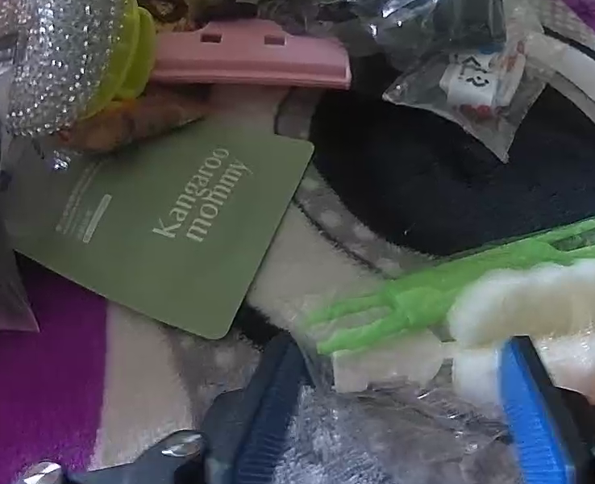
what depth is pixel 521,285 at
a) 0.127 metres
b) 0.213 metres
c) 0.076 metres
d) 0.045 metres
a
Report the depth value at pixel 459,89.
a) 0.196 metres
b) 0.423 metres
a
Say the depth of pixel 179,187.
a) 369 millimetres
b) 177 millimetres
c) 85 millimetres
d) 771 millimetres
b
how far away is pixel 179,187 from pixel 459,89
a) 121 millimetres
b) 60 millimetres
a
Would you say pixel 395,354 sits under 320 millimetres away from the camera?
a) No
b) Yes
b
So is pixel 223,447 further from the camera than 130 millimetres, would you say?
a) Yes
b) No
b
